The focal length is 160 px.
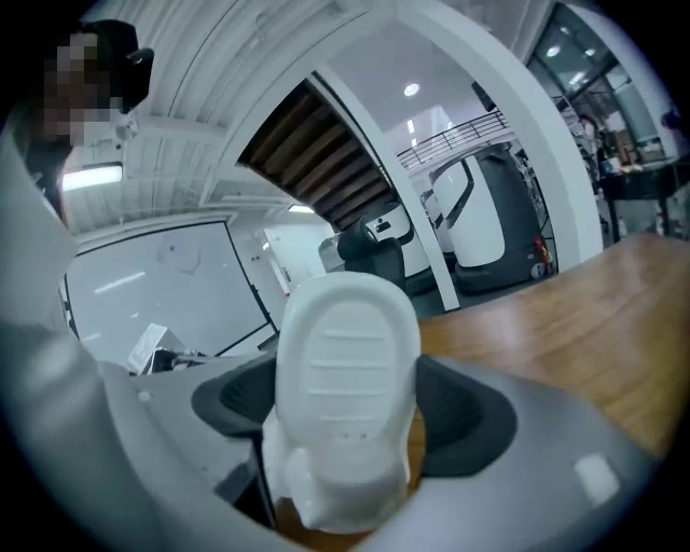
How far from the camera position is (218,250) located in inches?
38.96

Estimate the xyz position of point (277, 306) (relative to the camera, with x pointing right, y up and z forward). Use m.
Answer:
(-1.277, -0.590, 2.877)

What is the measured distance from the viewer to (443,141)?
12.806 feet

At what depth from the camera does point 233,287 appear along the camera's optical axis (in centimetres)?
101.1

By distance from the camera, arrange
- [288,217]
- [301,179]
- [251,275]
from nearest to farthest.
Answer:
[301,179] < [251,275] < [288,217]

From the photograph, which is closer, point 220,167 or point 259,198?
point 220,167

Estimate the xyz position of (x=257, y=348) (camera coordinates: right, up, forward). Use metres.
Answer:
(-1.382, -1.145, 2.224)

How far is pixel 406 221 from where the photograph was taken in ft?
5.20

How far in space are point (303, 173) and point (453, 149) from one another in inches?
201.82

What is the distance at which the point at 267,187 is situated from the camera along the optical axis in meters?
2.43

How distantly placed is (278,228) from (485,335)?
150.32 inches

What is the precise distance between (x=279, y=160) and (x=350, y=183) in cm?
104.7

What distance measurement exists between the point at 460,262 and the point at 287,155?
2.20 m

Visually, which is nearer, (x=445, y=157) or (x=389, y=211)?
(x=389, y=211)

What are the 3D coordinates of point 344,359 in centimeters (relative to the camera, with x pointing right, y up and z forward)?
(-0.1, -4.1, 7.5)

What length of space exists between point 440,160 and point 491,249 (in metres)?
5.44

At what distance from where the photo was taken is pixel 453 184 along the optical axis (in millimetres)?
936

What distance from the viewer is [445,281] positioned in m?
0.90

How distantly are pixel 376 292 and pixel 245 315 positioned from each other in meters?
1.21

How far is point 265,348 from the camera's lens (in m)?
2.30

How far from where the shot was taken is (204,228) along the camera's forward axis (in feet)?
3.06

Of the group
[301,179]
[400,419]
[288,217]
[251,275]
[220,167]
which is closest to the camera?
[400,419]
